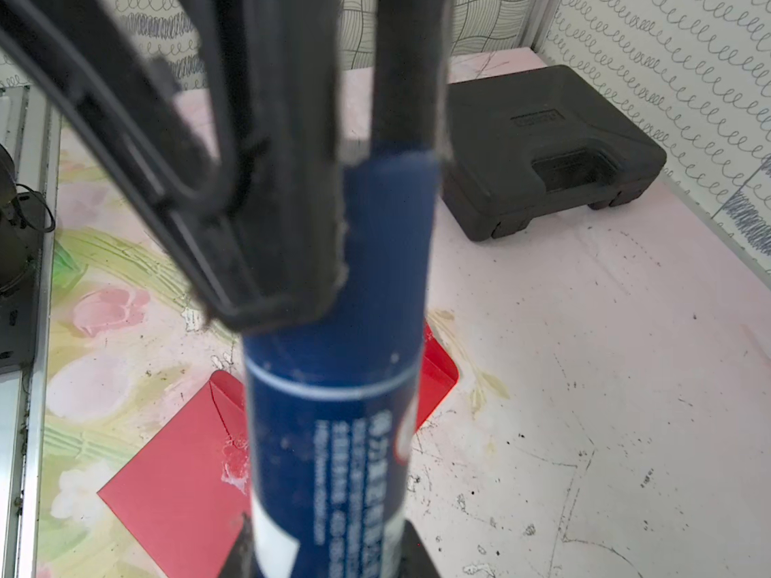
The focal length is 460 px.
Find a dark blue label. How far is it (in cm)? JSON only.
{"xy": [327, 438], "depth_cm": 5.7}
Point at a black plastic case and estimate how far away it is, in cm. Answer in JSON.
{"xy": [549, 151], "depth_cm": 48.2}
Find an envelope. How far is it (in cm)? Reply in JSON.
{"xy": [177, 494], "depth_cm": 33.6}
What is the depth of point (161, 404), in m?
0.374
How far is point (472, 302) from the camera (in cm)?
44.8
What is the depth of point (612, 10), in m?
0.629
